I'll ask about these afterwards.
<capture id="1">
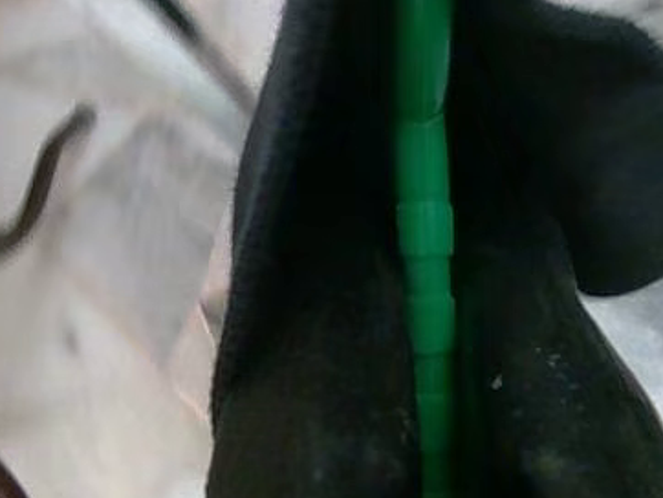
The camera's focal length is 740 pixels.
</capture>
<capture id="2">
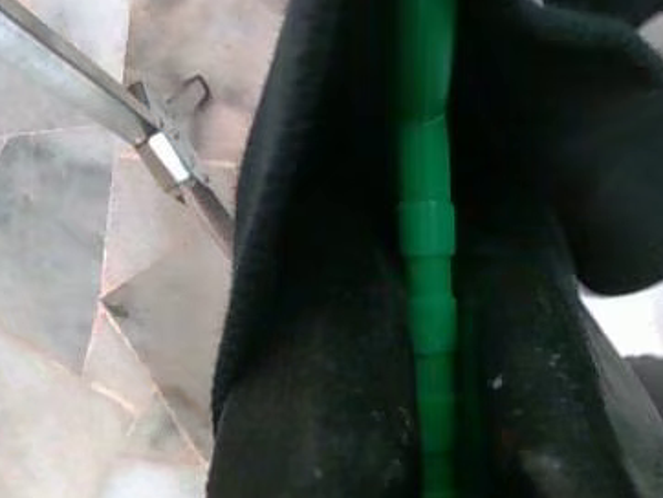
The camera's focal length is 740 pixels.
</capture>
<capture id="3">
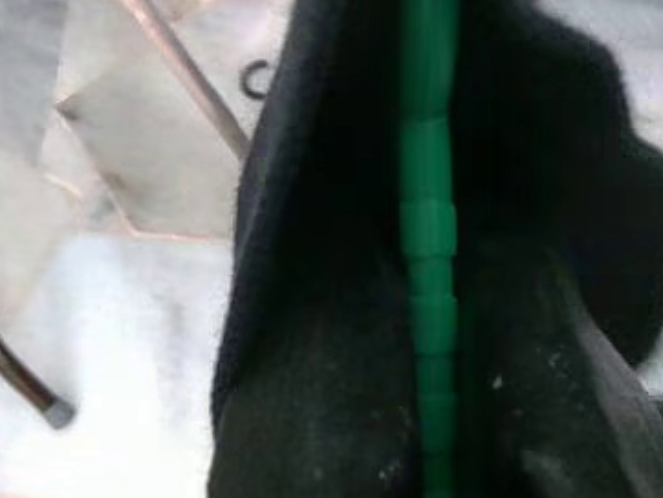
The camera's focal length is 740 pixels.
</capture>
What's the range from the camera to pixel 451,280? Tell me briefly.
That's 3in.
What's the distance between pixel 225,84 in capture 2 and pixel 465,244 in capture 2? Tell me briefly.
The distance is about 31in.
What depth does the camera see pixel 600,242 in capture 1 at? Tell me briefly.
Its depth is about 4in.
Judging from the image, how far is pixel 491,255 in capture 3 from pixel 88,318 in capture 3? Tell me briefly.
Roughly 31in.
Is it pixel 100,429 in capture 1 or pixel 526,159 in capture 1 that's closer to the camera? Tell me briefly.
Pixel 526,159 in capture 1, by the look of it.
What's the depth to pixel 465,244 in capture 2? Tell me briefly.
Around 3in.
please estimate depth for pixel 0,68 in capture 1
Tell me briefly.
It's 35in away.
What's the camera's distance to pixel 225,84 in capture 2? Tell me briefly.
About 33in from the camera.
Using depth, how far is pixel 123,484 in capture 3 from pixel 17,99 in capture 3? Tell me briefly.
The distance is about 18in.
